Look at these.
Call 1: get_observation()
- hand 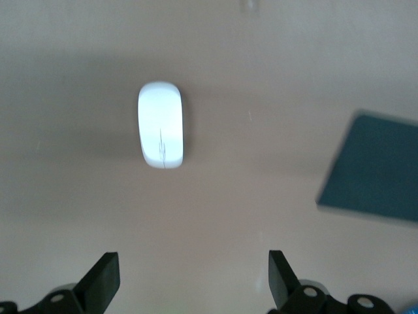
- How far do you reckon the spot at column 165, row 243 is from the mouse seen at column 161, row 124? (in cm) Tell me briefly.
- It comes to 22.0 centimetres.
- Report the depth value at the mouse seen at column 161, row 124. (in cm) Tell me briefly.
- About 33.3 centimetres.
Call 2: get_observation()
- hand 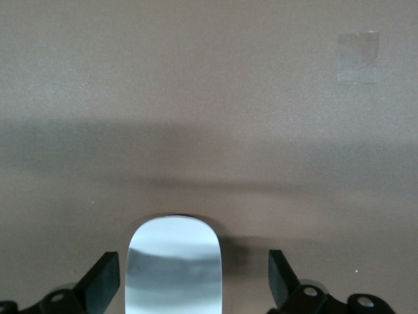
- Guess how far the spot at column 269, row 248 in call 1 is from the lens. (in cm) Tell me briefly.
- Around 44.4 centimetres.
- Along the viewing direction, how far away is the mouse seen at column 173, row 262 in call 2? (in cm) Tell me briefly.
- Looks like 15.0 centimetres.
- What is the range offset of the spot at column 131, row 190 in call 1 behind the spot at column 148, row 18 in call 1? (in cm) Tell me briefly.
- The gap is 10.1 centimetres.
